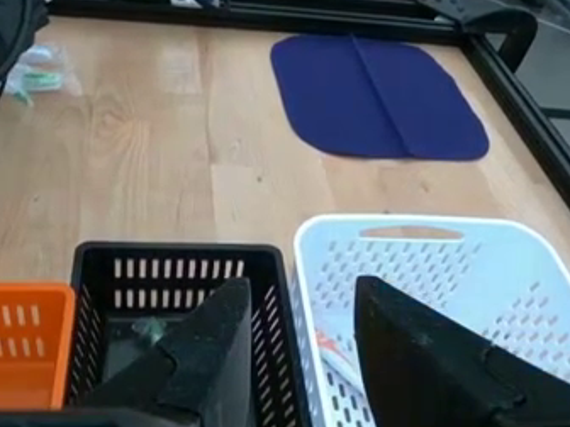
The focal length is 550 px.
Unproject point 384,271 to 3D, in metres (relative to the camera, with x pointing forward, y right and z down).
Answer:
(0.327, 0.058, 0.034)

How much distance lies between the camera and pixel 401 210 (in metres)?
0.431

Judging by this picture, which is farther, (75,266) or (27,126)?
(27,126)

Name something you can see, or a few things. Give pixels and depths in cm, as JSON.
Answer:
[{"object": "white tray", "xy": [465, 285], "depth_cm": 34.6}, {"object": "black tray", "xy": [178, 278], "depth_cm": 30.8}]

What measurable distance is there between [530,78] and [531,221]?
7.055 ft

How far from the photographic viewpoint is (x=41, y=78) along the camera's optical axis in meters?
0.450

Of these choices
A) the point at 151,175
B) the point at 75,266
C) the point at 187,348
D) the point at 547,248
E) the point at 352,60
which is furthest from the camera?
the point at 352,60

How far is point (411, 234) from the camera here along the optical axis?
0.311 m

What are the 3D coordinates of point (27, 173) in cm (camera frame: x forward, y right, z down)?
(37.8, -18.4, -2.8)

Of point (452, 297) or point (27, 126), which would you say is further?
point (27, 126)

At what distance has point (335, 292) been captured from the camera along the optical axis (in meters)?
0.330

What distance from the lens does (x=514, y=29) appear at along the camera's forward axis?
0.627 meters

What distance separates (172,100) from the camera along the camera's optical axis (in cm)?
46.5

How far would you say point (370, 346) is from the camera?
94 mm

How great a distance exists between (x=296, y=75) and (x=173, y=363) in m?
0.482

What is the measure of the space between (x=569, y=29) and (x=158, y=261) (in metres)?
3.023

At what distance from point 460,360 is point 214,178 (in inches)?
13.88

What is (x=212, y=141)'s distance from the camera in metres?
0.440
